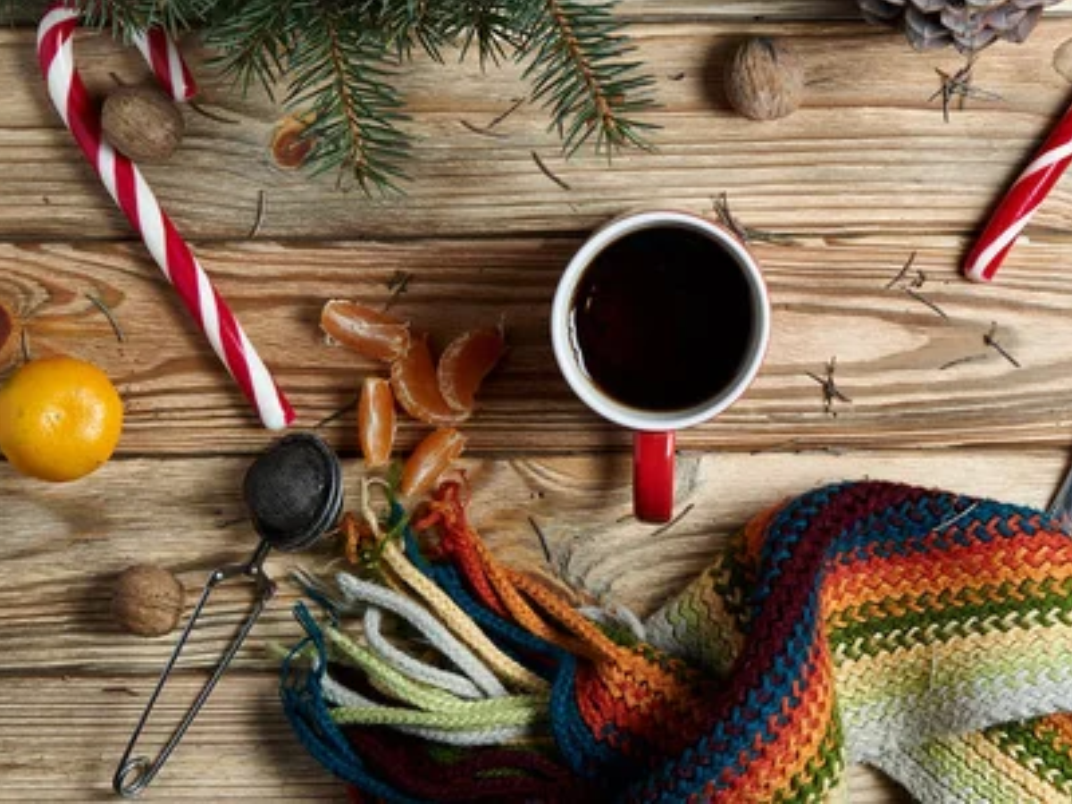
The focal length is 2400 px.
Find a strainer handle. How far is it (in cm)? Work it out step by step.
Location: (146, 765)
Endpoints: (121, 794), (266, 542)
Size in the image = √((266 − 121)² + (794 − 542)²) = 291 px
Physical size ≈ 11.2 cm
Distance from the camera = focal length × physical size / size in the image = 2400 × 11.2 / 291 = 92.4 cm
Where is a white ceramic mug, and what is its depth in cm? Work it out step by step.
Location: (639, 419)
Endpoints: (649, 521), (660, 213)
Size in the image = √((660 − 649)² + (521 − 213)²) = 308 px
Physical size ≈ 11.2 cm
Distance from the camera = focal length × physical size / size in the image = 2400 × 11.2 / 308 = 87.3 cm
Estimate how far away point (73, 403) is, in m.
0.891
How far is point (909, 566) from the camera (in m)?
0.901
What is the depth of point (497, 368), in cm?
92.0
